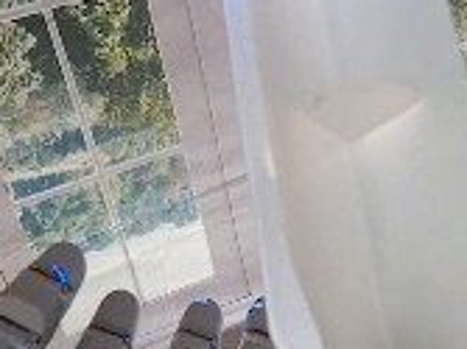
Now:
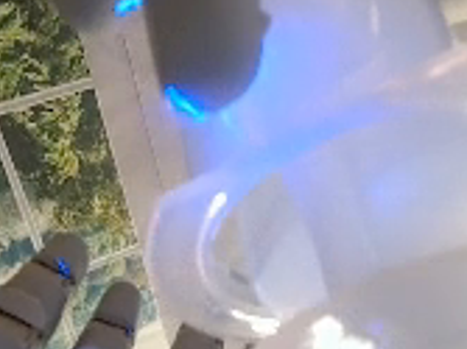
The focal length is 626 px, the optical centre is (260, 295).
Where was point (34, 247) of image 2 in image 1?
[85, 139]
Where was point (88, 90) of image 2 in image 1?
out of view
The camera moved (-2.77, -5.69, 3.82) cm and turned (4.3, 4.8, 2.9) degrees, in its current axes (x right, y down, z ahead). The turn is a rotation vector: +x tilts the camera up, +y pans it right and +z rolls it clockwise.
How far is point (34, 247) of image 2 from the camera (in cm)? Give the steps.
In image 1: (85, 139)
Lens distortion: small, but non-square pixels can throw off triangulation
Depth by eye ≈ 73.7 cm
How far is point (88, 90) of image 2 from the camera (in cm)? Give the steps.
In image 1: out of view, so can't triangulate
Depth by eye ≈ 70.4 cm
